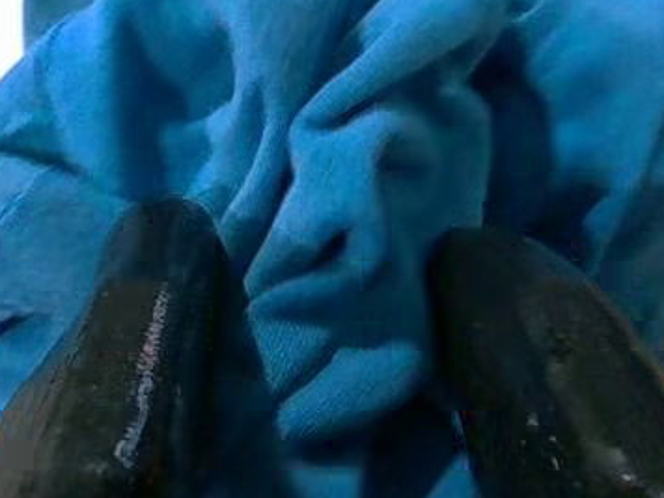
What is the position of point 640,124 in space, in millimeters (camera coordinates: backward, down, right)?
(-105, -17, 42)

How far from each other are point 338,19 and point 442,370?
1.77 inches

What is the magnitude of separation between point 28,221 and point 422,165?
5.6cm

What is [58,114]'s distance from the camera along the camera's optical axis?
0.106 m

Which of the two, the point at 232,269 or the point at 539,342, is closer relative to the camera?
the point at 539,342

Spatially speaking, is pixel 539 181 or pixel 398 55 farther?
pixel 539 181

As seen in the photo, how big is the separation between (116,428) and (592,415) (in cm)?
3.9

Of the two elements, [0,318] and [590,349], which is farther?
[0,318]

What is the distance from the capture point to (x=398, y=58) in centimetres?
8.8

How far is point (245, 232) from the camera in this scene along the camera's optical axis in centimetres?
9.3

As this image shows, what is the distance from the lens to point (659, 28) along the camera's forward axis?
0.346 feet

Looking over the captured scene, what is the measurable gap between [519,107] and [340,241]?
0.038m

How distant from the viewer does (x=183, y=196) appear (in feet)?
0.340

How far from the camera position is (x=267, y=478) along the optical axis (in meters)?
0.092

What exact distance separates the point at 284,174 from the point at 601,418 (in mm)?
46

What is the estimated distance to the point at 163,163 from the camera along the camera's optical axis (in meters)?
0.107

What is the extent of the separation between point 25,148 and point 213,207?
0.034m

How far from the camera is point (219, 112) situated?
0.106 metres

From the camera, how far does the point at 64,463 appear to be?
0.191 feet

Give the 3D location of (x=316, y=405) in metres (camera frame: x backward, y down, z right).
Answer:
(-0.090, 0.018, -0.002)

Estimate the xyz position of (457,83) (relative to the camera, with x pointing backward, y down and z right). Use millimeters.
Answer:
(-95, -21, 16)
